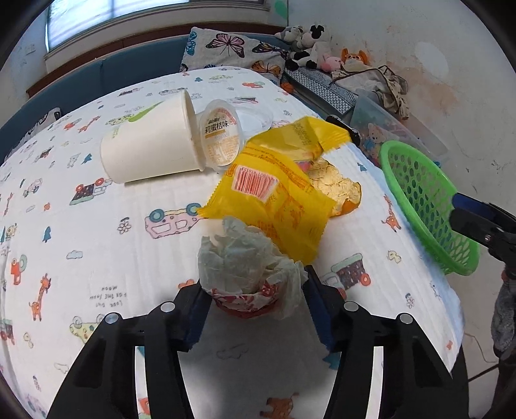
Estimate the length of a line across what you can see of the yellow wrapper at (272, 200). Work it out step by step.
True size ≈ 8.1 cm
Opposite edges: (223, 176), (325, 225)
Size in the image = √((325 − 223)² + (225 − 176)²) = 113 px
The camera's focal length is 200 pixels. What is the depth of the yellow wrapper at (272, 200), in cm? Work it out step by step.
Depth = focal length × true size ÷ size in the image = 200 × 8.1 ÷ 113 = 14.3 cm
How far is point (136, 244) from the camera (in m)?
0.131
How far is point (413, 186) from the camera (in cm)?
33.4
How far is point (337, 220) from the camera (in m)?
0.167
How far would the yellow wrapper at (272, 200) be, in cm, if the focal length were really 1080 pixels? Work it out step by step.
Depth = focal length × true size ÷ size in the image = 1080 × 8.1 ÷ 113 = 77.4 cm
